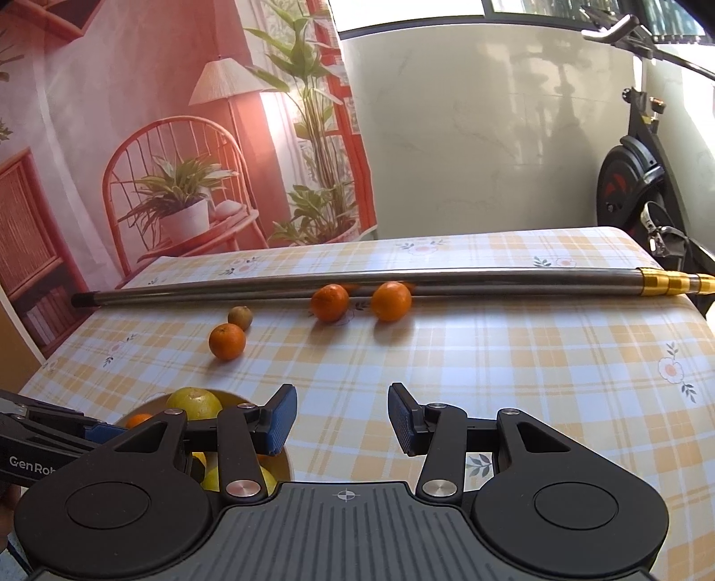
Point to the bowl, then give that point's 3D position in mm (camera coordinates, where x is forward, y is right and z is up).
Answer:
(279, 465), at (188, -38, -93)

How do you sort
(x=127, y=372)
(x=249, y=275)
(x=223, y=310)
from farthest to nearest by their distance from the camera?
(x=249, y=275), (x=223, y=310), (x=127, y=372)

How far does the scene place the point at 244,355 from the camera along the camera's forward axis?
1.065ft

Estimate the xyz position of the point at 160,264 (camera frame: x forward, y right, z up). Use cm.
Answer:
(64.6, -39.4, 10.5)

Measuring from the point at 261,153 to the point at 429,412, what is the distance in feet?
3.15

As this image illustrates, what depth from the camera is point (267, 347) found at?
1.073 ft

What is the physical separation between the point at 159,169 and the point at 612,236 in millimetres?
951

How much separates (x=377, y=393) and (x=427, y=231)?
4.167 feet

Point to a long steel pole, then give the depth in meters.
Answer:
[357,282], 0.346 meters

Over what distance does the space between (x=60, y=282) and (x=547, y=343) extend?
3.003 ft

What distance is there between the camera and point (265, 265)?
49.3 cm

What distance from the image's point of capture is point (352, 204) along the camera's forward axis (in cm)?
118.0

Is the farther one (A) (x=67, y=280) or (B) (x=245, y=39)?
(B) (x=245, y=39)

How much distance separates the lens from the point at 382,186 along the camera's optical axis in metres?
1.32

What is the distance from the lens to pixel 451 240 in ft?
1.44

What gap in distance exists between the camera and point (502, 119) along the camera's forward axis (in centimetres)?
104.4

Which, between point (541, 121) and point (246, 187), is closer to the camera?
point (246, 187)

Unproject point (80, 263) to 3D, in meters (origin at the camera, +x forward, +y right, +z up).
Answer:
(0.615, -0.628, 0.119)

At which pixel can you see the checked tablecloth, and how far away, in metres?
[514,358], 0.242 metres

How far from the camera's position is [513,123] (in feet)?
3.41
